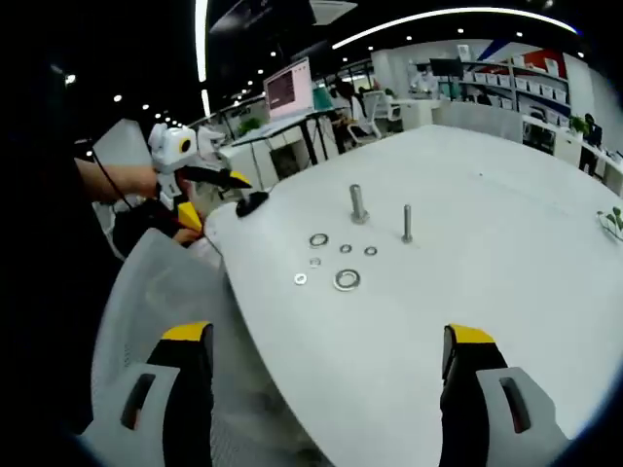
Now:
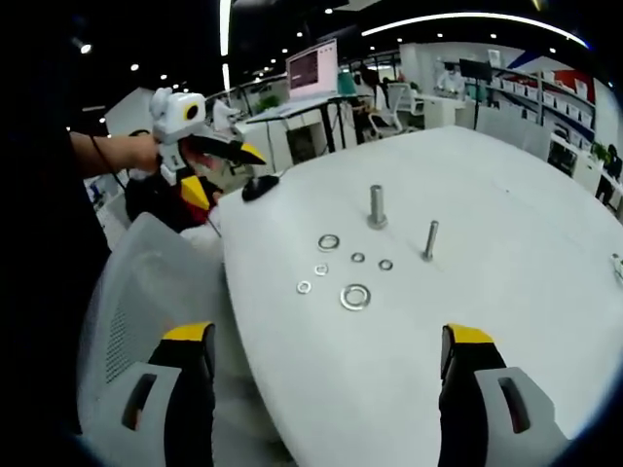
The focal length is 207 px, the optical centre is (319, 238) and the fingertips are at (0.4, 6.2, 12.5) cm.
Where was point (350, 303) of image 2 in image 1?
[342, 286]
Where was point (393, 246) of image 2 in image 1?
[376, 235]
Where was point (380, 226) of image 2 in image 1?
[362, 220]
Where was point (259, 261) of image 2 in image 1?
[258, 264]
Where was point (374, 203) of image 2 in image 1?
[355, 201]
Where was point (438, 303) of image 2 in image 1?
[421, 279]
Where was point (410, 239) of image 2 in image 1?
[391, 228]
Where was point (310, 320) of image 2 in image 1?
[308, 305]
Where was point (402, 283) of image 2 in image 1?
[387, 265]
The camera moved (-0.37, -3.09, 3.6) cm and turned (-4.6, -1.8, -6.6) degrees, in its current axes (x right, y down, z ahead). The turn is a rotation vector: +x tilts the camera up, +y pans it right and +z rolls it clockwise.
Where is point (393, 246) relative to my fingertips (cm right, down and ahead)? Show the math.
Match in image 1: (376, 235)
Lens distortion: small
Corrected for the turn = (376, 235) rotated by (4.6, 1.8, 6.6) degrees = (384, 225)
Parallax in y = 225 - 246 = -21 px
Pixels from centre = 225 - 238 = -13 px
Depth = (focal length · move down - pixels from centre · move ahead) / parallax = (207 · (-3.09) - (-13) · 3.6) / (-21) = (-639.63 - (-46.8)) / (-21) = -592.83 / (-21) = 28.2 cm
Right of the camera ≈ 10.6 cm
Down from the camera ≈ 1.2 cm
From the fingertips = (right, down, depth) - fingertips = (10.6, 1.2, 28.2) - (0.4, 6.2, 12.5) = (10.2, -5.0, 15.7) cm
Between the fingers? no
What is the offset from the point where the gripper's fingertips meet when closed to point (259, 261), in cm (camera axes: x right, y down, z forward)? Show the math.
Match in image 1: (258, 264)
Lens distortion: small
Corrected for the turn = (258, 264) rotated by (4.6, 1.8, 6.6) degrees = (264, 240)
Parallax in y = 240 - 261 = -21 px
Pixels from centre = 240 - 238 = 2 px
Depth = (focal length · move down - pixels from centre · move ahead) / parallax = (207 · (-3.09) - 2 · 3.6) / (-21) = (-639.63 - 7.2) / (-21) = -646.83 / (-21) = 30.8 cm
Right of the camera ≈ -9.2 cm
Down from the camera ≈ 3.5 cm
From the fingertips = (right, down, depth) - fingertips = (-9.2, 3.5, 30.8) - (0.4, 6.2, 12.5) = (-9.6, -2.7, 18.3) cm
Between the fingers? no
